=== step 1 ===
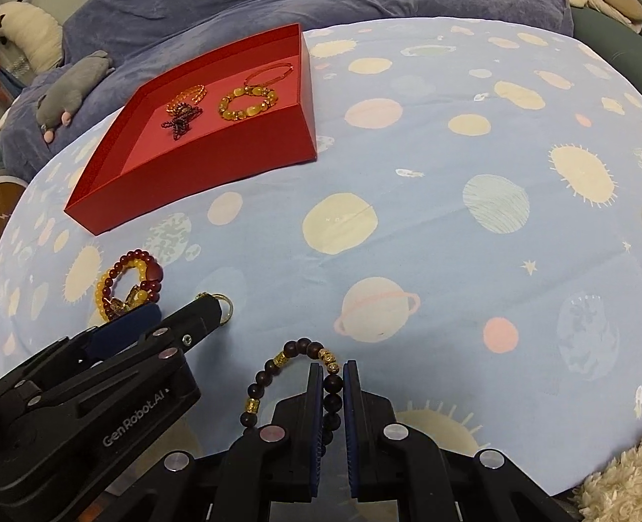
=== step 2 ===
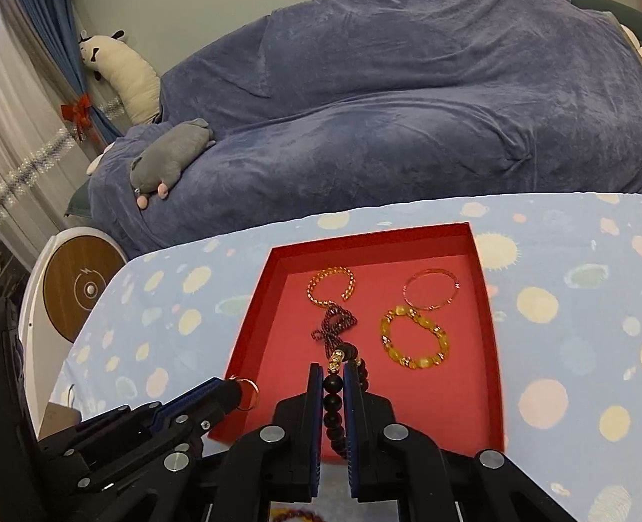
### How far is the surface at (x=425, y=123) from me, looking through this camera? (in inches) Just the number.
30.1

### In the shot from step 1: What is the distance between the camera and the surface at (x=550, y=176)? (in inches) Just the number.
6.8

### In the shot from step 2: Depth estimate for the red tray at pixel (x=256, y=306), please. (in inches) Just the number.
13.4

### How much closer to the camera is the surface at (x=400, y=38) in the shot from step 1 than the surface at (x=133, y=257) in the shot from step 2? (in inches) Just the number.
34.0

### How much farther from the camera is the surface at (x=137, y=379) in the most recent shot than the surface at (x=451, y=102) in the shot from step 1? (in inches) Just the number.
5.8

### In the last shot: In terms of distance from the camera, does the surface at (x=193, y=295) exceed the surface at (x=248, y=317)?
yes

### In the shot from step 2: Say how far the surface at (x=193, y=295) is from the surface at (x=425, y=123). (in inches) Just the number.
28.2

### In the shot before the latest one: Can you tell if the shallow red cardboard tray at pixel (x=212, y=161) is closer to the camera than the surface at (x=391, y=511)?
no

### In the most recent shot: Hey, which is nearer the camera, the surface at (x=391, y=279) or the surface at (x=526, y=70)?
surface at (x=391, y=279)

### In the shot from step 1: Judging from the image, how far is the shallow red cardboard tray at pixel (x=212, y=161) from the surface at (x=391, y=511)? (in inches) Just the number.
9.5

